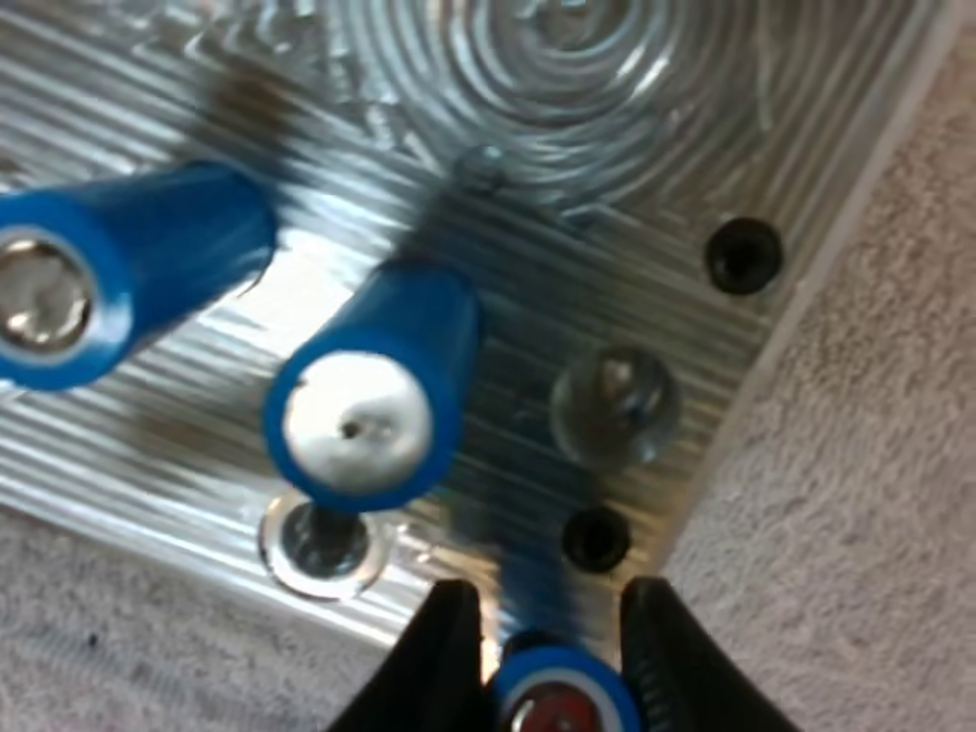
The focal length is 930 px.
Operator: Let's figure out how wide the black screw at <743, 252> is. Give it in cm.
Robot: 1.0
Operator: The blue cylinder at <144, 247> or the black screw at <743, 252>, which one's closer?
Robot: blue cylinder
